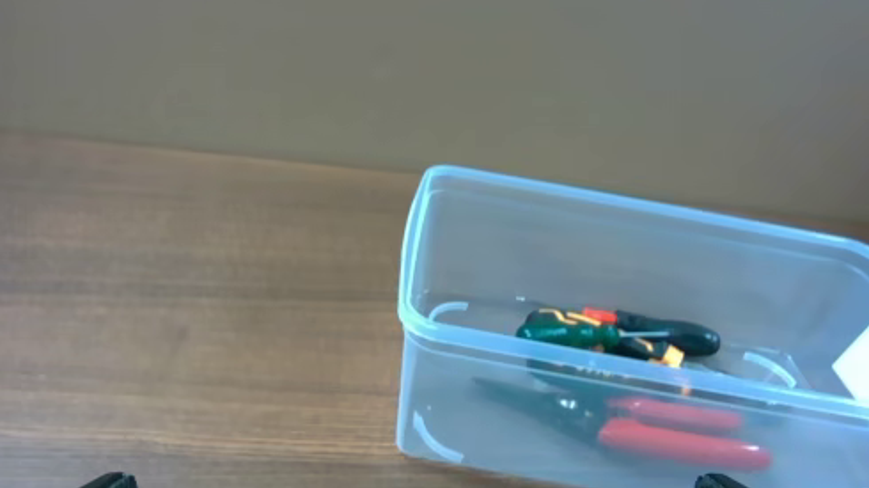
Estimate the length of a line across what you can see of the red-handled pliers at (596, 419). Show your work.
True span ≈ 11.8 cm
Edges: (507, 406), (753, 444)
Span in the image = √((753 − 507)² + (444 − 406)²) = 249 px
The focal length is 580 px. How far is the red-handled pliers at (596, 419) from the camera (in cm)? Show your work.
Distance from the camera = focal length × true span / span in the image = 580 × 11.8 / 249 = 27.5 cm
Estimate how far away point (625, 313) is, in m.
0.42
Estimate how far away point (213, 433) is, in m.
0.30
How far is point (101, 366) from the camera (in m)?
0.33
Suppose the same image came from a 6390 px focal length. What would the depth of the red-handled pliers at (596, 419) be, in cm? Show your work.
Distance from the camera = focal length × true span / span in the image = 6390 × 11.8 / 249 = 302.8 cm
